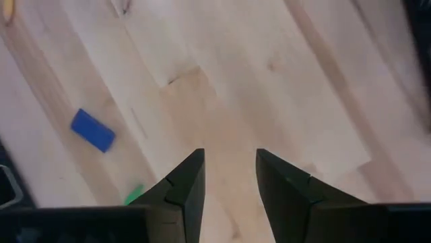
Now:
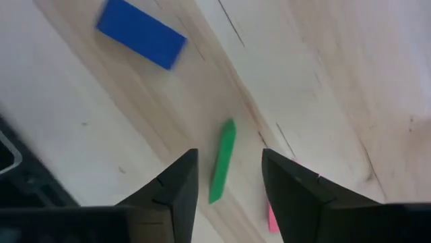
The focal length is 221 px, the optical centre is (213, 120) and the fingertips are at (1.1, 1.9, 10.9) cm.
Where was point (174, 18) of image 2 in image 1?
[110, 123]
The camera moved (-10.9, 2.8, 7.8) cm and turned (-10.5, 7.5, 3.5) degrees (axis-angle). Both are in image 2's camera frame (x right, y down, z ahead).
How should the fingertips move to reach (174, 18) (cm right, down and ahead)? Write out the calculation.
Same point in image 1: (110, 123)
Lens distortion: small
Without the rotation = (110, 123) rotated by (10.5, -7.5, -3.5) degrees = (70, 89)
Disparity in x = 70 - 174 = -104 px
Pixels from centre = 70 - 213 = -143 px
Depth = (focal length * move right - pixels from centre * move ahead) / disparity = (221 * (-10.9) - (-143) * 7.8) / (-104) = (-2408.9 - (-1115.4)) / (-104) = -1293.5 / (-104) = 12.4 cm
Right of the camera = (x - centre x) * depth / focal length = (174 - 213) * 12.4 / 221 = -2.2 cm
Down from the camera = (y - centre y) * depth / focal length = (18 - 120) * 12.4 / 221 = -5.7 cm
From the fingertips = (right, down, depth) - fingertips = (-2.2, -5.7, 12.4) - (1.1, 1.9, 10.9) = (-3.3, -7.6, 1.5) cm
Between the fingers? no
